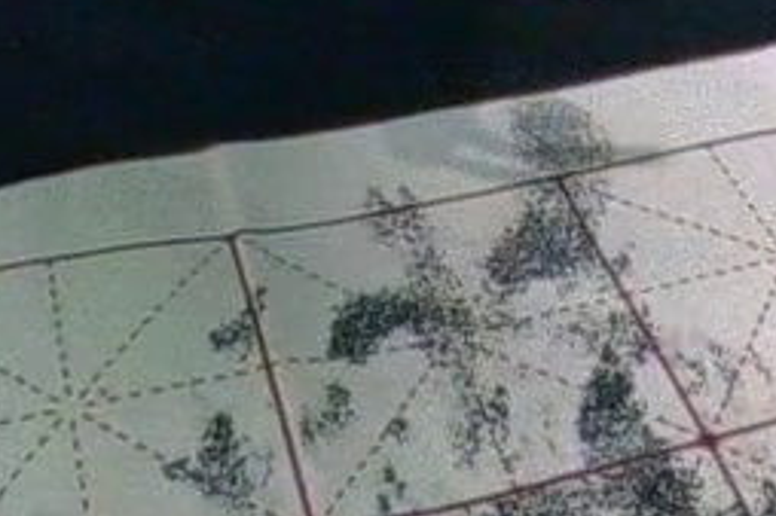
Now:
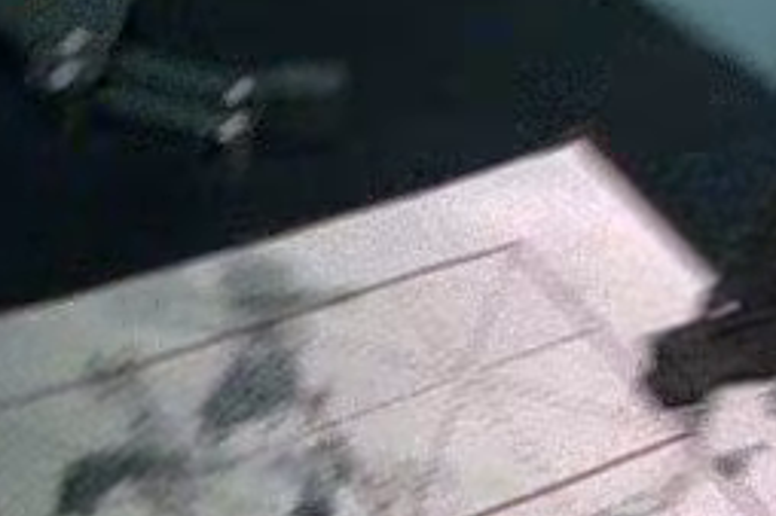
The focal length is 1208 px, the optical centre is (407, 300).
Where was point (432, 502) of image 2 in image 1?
[745, 393]
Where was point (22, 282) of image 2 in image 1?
[301, 105]
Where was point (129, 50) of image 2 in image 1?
out of view
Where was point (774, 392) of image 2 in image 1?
out of view
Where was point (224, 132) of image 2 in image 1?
out of view
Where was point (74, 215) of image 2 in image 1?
[358, 40]
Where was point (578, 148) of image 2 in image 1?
out of view
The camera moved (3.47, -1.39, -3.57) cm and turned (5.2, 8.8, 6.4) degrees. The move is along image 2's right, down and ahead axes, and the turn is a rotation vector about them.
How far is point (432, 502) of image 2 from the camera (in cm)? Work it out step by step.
In image 1: (745, 393)
Lens distortion: small
With the camera's turn undone = (745, 393) rotated by (-5.2, -8.8, -6.4) degrees = (568, 472)
Parallax in x = 568 − 432 = 136 px
Pixels from centre = 568 − 407 = 161 px
Depth = (focal length × move right − pixels from centre × move ahead) / parallax = (1208 × 3.47 − 161 × (-3.57)) / 136 = (4191.76 − (-574.77)) / 136 = 4766.53 / 136 = 35.0 cm
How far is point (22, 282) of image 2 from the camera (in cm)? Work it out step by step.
In image 1: (301, 105)
Lens distortion: small
With the camera's turn undone = (301, 105) rotated by (-5.2, -8.8, -6.4) degrees = (97, 236)
Parallax in x = 97 − 22 = 75 px
Pixels from centre = 97 − 407 = -310 px
Depth = (focal length × move right − pixels from centre × move ahead) / parallax = (1208 × 3.47 − (-310) × (-3.57)) / 75 = (4191.76 − 1106.7) / 75 = 3085.06 / 75 = 41.1 cm
